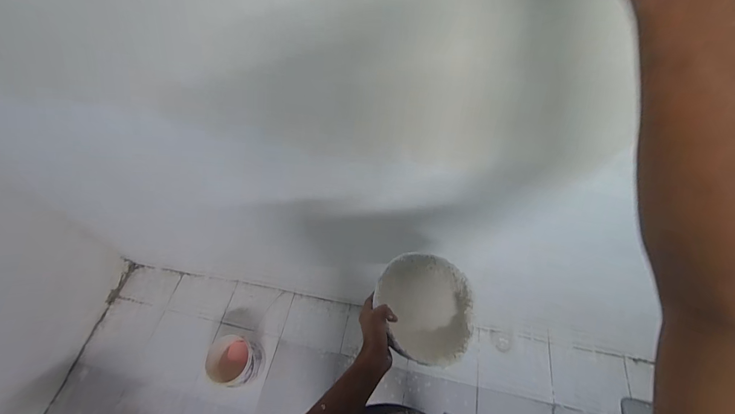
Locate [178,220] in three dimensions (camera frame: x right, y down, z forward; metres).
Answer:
(-0.947, 0.067, 1.569)

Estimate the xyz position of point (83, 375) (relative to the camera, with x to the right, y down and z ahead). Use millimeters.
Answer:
(-1171, 696, 1294)

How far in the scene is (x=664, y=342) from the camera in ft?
0.720

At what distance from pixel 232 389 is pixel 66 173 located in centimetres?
99.2

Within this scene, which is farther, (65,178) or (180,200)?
(180,200)

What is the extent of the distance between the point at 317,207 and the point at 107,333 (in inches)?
42.19

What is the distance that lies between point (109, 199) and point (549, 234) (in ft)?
5.892

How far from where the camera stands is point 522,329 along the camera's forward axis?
4.414 feet

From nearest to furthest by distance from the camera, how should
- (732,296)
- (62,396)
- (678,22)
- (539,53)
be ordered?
(678,22)
(732,296)
(539,53)
(62,396)

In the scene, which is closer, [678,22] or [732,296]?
[678,22]

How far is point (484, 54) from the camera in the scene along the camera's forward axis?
1.213 ft

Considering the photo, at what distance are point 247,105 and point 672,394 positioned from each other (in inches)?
65.57

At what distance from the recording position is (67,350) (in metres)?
1.292

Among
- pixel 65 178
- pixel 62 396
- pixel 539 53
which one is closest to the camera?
pixel 539 53

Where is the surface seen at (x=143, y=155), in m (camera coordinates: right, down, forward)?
(-0.933, -0.212, 1.303)

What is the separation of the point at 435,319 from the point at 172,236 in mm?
1479

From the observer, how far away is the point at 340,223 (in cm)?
145.4

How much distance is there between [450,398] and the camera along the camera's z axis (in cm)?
124.6

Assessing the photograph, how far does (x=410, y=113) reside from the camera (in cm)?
48.1

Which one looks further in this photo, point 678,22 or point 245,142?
point 245,142

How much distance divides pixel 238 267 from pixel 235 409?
23.59 inches

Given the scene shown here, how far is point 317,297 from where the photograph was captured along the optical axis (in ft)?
4.864

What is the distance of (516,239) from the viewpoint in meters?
1.343
